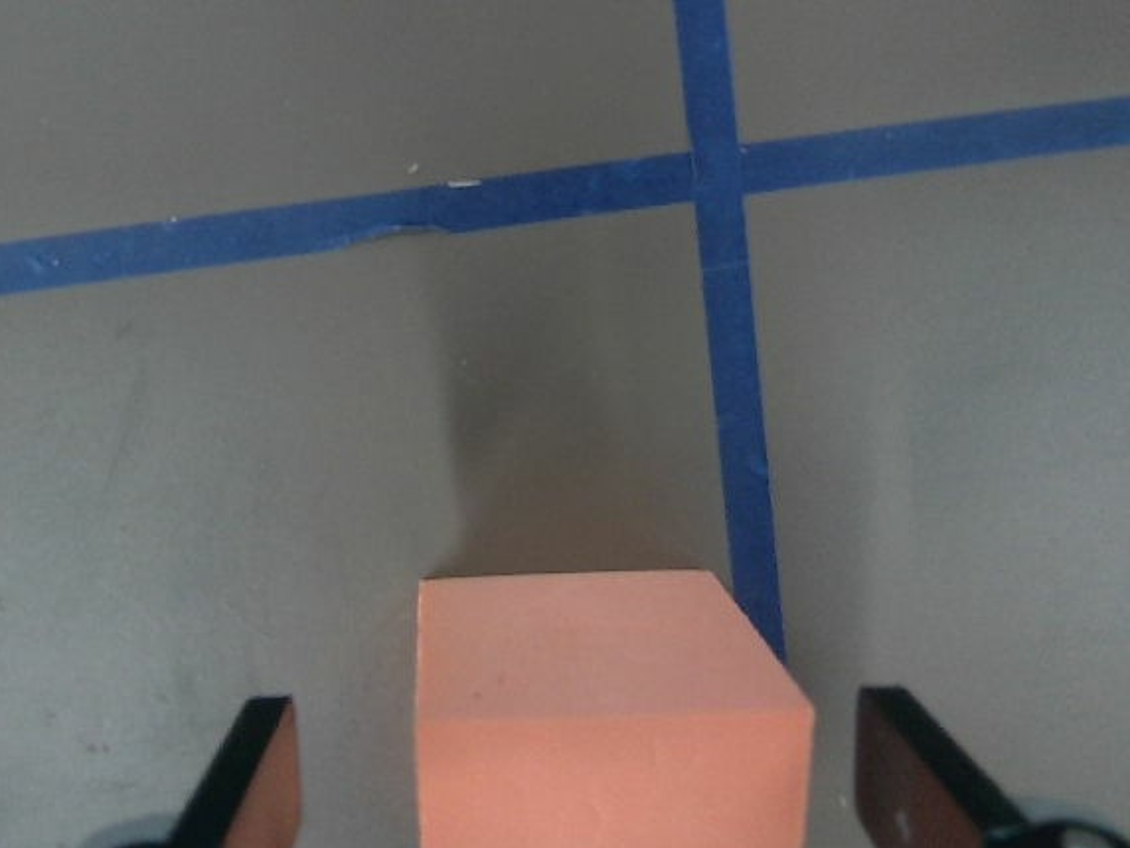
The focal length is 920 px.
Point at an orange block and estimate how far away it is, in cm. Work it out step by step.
Pixel: (605, 714)
Endpoints: (417, 712), (812, 712)
Size in the image = 812 − 417 = 395 px
True size ≈ 5.8 cm
Distance = focal length × true size ÷ size in the image = 920 × 5.8 ÷ 395 = 13.5 cm
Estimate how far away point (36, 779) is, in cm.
19.4
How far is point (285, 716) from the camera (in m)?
0.139
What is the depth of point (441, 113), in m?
0.175
